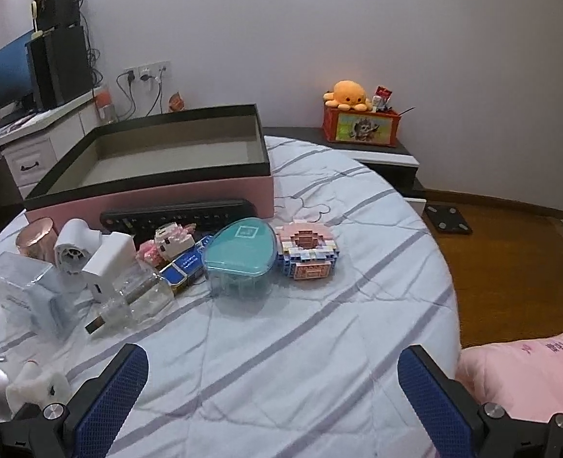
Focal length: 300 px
Of the spot at pixel (372, 380) and the spot at pixel (483, 63), which lies nearer to the camera?
=> The spot at pixel (372, 380).
distance from camera to the spot at pixel (413, 118), in mm? No need to be exact.
=> 1419 millimetres.
How far off is the spot at pixel (382, 162) from whoever took this picture, in mm? No need to be exact.
=> 1166 millimetres.
How far from the camera would you say the spot at pixel (509, 374) is, in mm? No need to be exact.
=> 293 millimetres.
How much distance separates the camera from the spot at pixel (337, 49), in mm? No need to be exact.
=> 1213 millimetres.
760 millimetres — is the spot at pixel (513, 276) closer than that to the camera?
=> No.
